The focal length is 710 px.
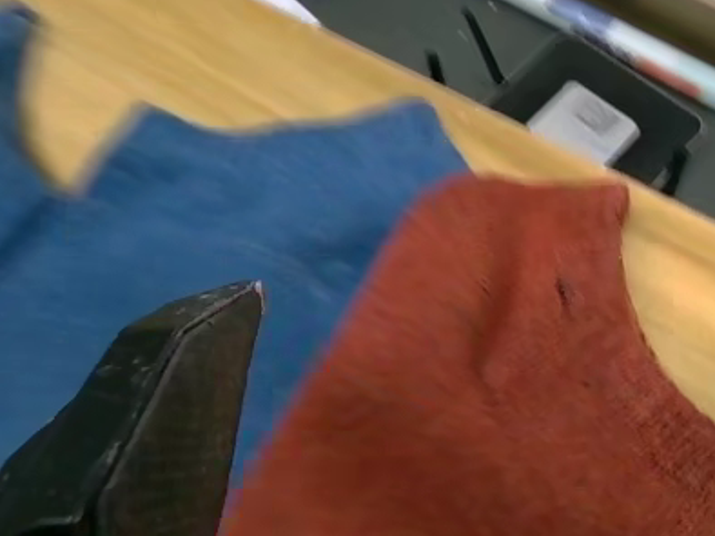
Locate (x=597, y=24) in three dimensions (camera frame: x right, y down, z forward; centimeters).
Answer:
(31.4, -31.8, 87.7)

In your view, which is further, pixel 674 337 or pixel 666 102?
pixel 666 102

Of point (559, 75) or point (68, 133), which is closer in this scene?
point (68, 133)

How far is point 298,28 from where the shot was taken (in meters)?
0.199

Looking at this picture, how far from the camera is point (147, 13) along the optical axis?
0.209 metres

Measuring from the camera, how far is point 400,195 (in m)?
0.163

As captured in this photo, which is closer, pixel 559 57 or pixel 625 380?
pixel 625 380

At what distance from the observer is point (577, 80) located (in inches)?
33.83

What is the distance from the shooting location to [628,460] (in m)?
0.131

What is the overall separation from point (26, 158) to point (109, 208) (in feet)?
0.098

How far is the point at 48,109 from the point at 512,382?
5.59 inches

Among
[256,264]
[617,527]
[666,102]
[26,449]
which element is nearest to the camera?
[26,449]

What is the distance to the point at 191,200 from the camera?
177 mm

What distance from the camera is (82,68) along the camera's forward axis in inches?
7.96

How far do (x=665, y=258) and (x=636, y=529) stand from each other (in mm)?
60

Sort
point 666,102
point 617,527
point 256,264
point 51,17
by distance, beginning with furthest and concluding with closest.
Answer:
1. point 666,102
2. point 51,17
3. point 256,264
4. point 617,527

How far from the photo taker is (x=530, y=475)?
0.130 m

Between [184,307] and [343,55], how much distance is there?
123 millimetres

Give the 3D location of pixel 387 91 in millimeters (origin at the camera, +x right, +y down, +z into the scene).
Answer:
(8, -46, 183)

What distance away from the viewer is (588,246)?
0.150 m

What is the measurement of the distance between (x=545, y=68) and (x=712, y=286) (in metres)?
0.783

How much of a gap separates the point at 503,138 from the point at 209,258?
0.076 meters

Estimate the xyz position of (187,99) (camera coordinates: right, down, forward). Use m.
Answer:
(-0.045, -0.045, 0.193)
